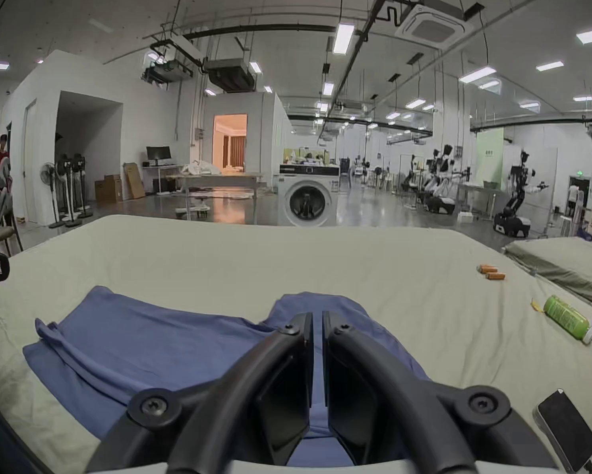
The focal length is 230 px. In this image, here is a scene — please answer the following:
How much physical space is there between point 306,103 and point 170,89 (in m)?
5.263

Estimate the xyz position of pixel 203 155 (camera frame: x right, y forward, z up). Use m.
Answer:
(-3.067, 6.653, 2.562)

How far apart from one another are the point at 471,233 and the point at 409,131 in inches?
225.23

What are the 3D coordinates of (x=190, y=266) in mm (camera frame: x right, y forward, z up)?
(-309, 616, -90)

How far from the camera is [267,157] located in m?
6.629

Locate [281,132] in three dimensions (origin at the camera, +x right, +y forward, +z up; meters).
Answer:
(-0.582, 7.483, 3.695)

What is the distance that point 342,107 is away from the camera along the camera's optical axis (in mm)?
7447

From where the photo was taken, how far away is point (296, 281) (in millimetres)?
571

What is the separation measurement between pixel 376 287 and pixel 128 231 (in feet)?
3.322

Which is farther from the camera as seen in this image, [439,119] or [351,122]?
[351,122]

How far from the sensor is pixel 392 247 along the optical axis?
0.793 meters

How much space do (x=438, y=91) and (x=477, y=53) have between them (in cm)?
208.5

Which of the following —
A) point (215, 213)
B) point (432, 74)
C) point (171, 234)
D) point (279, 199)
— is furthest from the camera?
point (432, 74)

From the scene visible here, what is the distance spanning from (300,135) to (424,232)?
7.856 m

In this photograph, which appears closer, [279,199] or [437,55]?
[279,199]

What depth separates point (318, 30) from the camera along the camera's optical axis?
10.549 feet

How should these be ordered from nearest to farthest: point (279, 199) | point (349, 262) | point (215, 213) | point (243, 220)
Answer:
point (349, 262) < point (279, 199) < point (243, 220) < point (215, 213)

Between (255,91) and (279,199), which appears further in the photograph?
(255,91)

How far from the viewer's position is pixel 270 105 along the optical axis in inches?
242.15

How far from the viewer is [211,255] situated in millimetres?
705

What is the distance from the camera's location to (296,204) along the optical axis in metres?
2.268

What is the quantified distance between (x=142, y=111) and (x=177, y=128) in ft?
4.366

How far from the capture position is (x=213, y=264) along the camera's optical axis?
642mm
